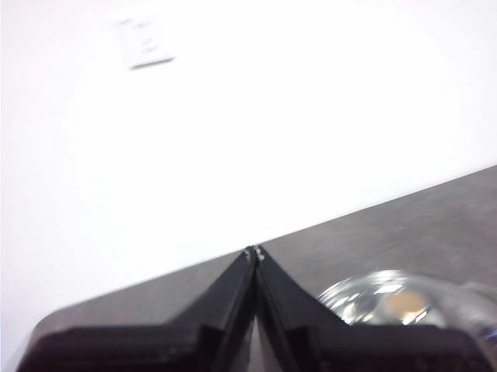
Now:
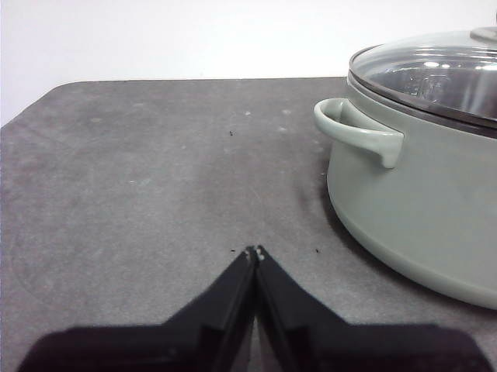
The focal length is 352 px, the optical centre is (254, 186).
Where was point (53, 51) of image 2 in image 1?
[25, 296]
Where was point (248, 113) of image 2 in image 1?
hidden
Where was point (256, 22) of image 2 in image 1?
[200, 219]
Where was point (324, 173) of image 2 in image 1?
out of view
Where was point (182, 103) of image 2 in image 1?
[155, 318]
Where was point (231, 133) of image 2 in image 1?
hidden
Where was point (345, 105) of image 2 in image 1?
out of view
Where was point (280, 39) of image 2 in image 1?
[223, 224]
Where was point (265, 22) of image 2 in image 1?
[207, 217]
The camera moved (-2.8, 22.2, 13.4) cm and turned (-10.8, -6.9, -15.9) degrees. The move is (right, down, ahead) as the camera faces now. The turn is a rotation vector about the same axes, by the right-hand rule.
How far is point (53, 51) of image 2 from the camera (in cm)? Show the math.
Same point in image 1: (25, 296)
Lens distortion: small
With the camera's turn undone = (25, 296) rotated by (10.8, 6.9, 15.9) degrees = (75, 168)
Shift in y = 168 − 51 = 117 px
Pixels from centre = 168 − 186 = -18 px
Depth = (focal length × move down − pixels from centre × move ahead) ÷ shift = (352 × 22.2 − (-18) × 13.4) ÷ 117 = (7814.4 − (-241.2)) ÷ 117 = 8055.6 ÷ 117 = 68.9 cm
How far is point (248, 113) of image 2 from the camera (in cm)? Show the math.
Same point in image 1: hidden, so can't triangulate
Depth by eye ≈ 58.3 cm
